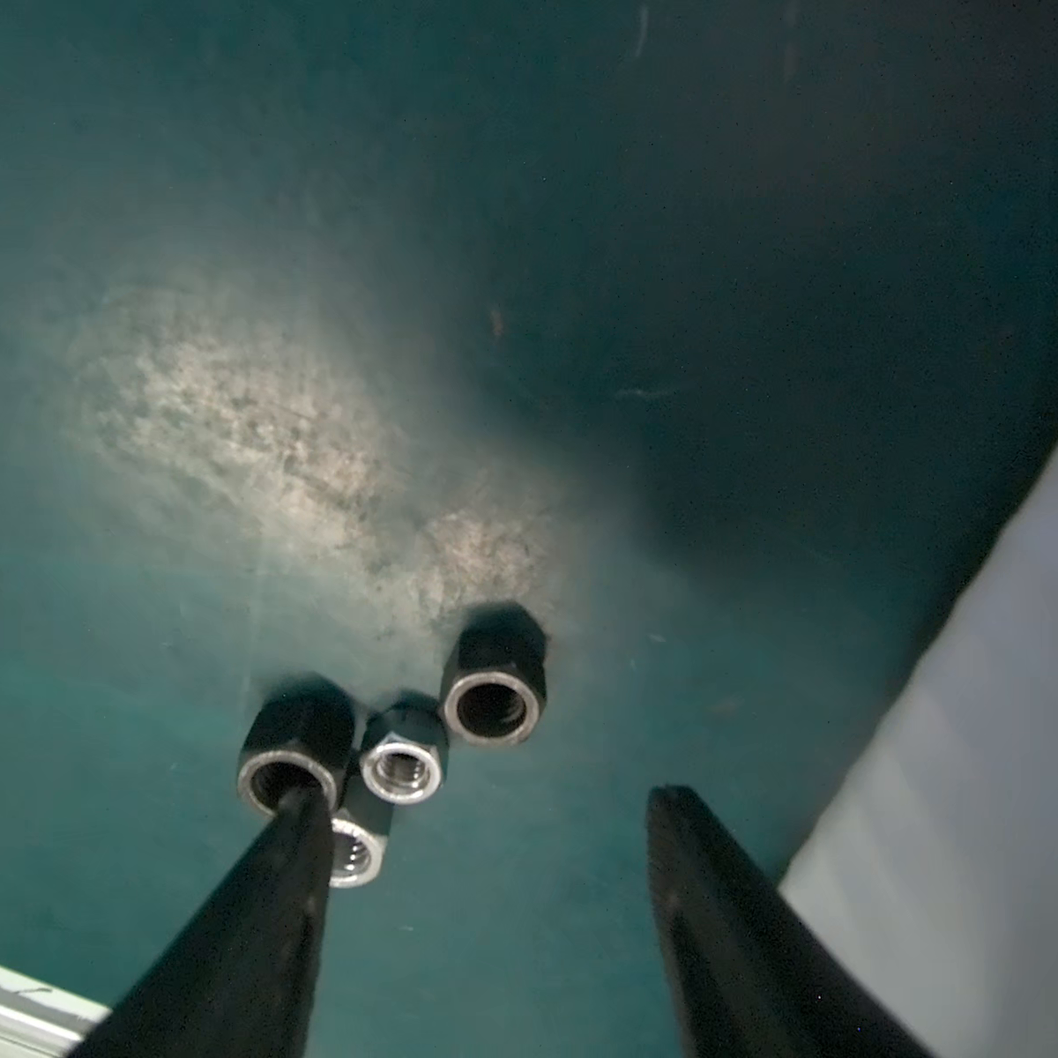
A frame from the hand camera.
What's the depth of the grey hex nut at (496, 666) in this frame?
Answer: About 12.1 centimeters
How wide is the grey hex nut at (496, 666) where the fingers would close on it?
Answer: About 2.2 centimeters
